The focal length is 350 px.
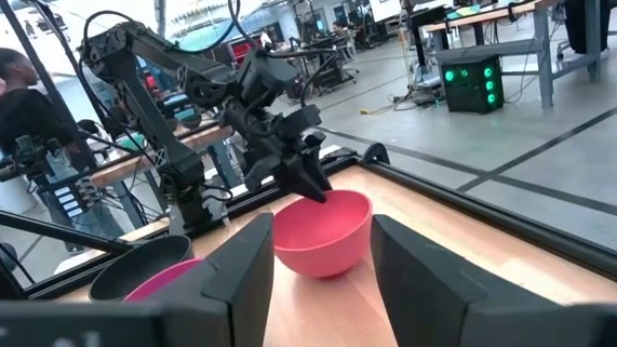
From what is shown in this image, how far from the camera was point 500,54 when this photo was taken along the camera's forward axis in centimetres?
319.1

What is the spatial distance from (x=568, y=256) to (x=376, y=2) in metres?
5.250

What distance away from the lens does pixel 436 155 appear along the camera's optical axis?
9.454 feet

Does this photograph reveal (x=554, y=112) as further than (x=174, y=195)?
Yes

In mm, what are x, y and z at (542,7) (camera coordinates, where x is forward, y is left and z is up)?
(2694, -1807, 1283)

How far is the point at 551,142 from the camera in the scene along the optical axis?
245.8 centimetres

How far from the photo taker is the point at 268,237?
3.40 inches

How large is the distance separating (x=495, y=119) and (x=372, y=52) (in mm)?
3205

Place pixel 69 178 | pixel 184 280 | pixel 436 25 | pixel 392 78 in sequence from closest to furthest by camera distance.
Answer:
pixel 184 280, pixel 69 178, pixel 436 25, pixel 392 78

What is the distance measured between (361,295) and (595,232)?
67.28 inches

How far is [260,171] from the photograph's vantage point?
465 mm

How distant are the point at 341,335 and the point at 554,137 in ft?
9.088

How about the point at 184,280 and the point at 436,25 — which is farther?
the point at 436,25

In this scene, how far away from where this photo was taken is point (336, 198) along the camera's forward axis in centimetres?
53.6

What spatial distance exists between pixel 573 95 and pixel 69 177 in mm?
3842

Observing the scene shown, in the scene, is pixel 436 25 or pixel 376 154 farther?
pixel 436 25

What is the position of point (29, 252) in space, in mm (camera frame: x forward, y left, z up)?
(2966, 2498, -708)

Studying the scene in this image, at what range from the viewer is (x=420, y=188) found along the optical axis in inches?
23.40

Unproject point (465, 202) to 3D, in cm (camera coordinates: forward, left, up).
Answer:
(50.4, -22.5, -4.2)

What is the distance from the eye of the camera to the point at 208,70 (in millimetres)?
531

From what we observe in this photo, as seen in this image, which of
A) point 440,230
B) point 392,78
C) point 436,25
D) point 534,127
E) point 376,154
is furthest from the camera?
point 392,78

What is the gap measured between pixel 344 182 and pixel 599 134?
8.156 feet

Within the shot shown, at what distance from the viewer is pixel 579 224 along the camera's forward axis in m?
1.672
